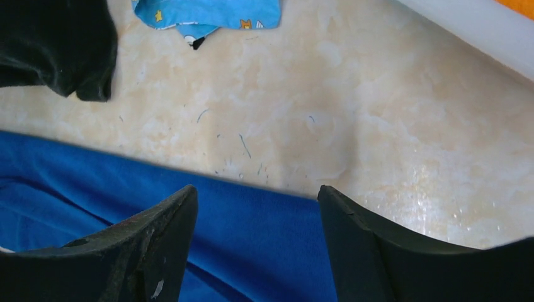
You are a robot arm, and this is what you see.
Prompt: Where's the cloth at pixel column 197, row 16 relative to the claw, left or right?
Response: left

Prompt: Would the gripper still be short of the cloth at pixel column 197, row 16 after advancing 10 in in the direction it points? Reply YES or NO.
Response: NO.

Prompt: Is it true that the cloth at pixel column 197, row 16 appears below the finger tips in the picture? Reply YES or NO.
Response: NO.

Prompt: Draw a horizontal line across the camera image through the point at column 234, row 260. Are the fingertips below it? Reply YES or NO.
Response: NO.

